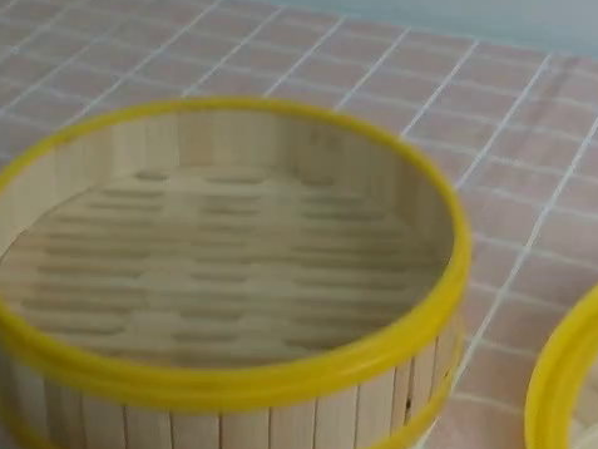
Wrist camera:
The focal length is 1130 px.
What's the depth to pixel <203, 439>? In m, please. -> 0.438 metres
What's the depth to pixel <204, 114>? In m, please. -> 0.596 metres
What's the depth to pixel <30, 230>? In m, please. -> 0.556 metres
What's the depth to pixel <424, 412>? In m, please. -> 0.490 metres
